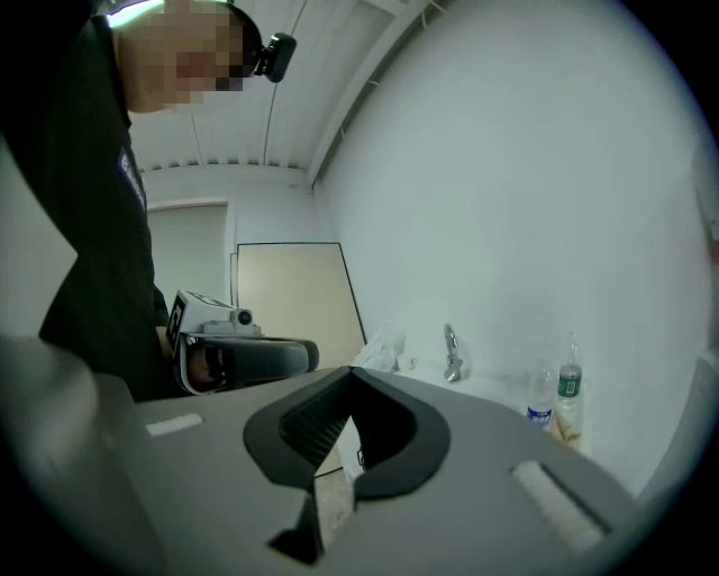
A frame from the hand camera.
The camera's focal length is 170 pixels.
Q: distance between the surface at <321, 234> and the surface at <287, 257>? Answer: 2.1 ft.
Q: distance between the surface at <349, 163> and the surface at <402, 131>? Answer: 2.2 ft.
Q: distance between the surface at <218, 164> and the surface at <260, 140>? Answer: 2.0 ft.
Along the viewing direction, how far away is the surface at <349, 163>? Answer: 4.4 ft.
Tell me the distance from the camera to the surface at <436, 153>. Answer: 2.2 ft.
